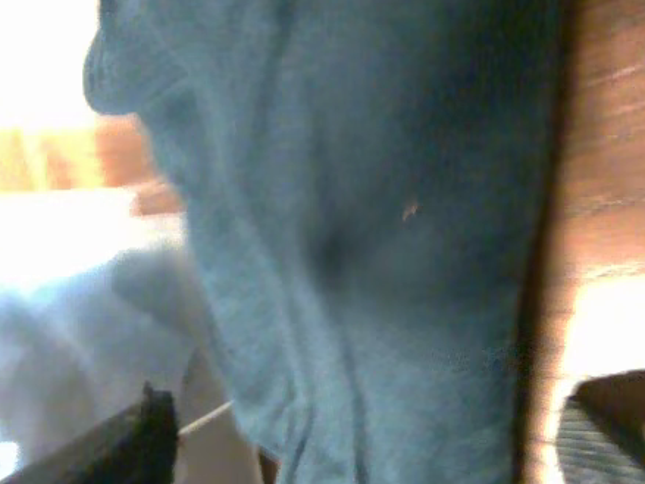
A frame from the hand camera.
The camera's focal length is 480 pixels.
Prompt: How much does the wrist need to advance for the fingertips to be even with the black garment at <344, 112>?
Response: Roughly 1.1 in.

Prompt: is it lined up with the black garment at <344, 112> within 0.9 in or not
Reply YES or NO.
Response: NO

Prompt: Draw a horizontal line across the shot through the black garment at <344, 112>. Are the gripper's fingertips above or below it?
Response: Below.

